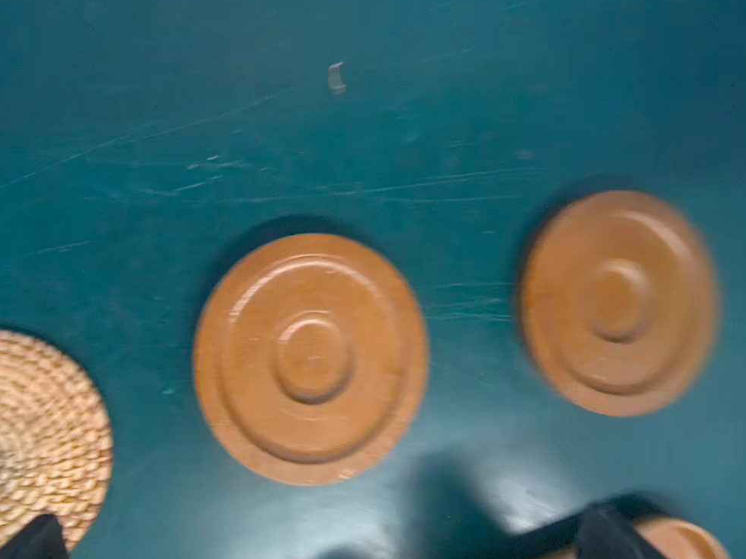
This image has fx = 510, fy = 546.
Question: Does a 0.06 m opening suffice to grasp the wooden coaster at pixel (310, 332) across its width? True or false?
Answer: false

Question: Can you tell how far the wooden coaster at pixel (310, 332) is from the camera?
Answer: 0.245 m

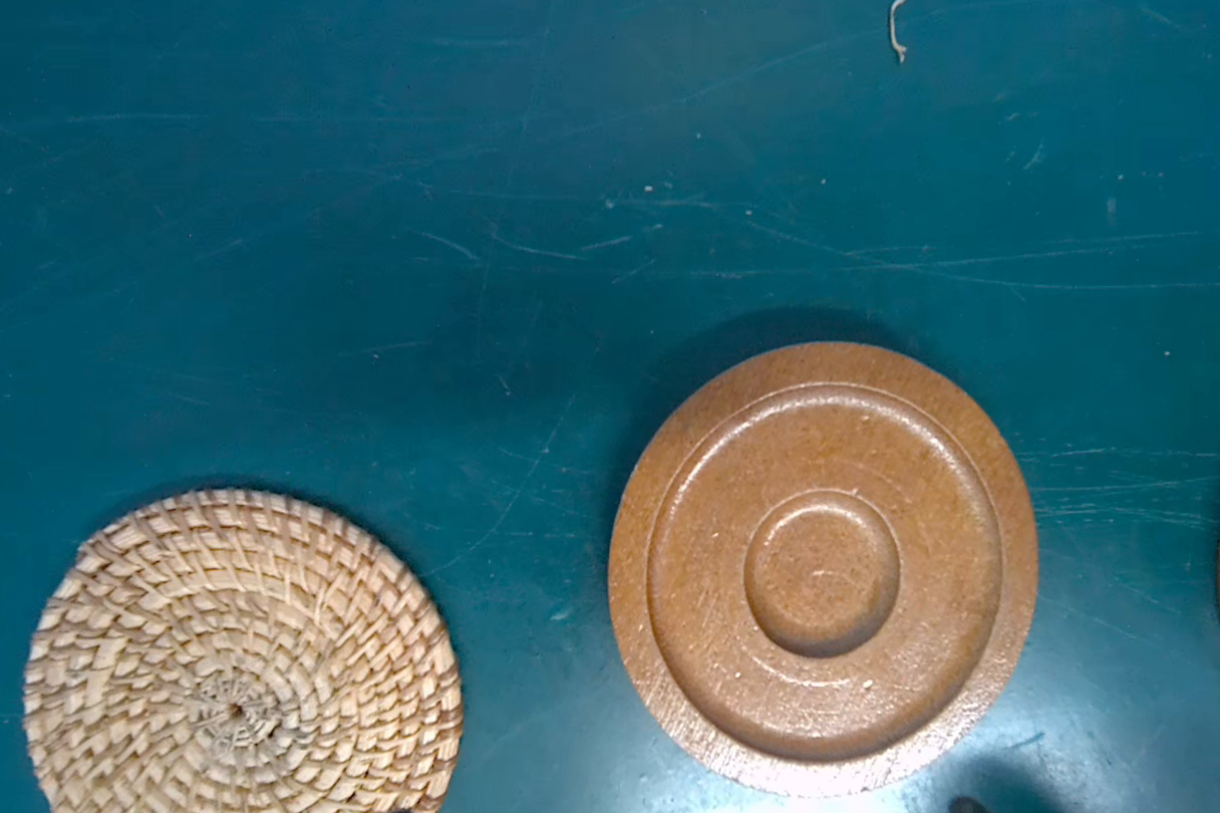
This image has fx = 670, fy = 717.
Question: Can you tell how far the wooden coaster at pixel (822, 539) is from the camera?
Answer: 0.174 m

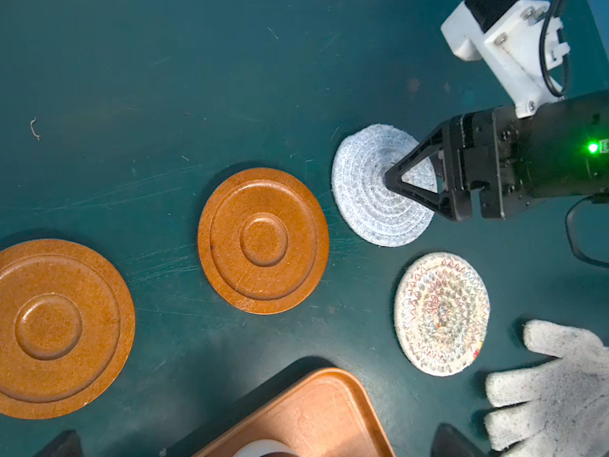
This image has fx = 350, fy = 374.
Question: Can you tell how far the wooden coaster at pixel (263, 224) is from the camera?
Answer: 0.280 m

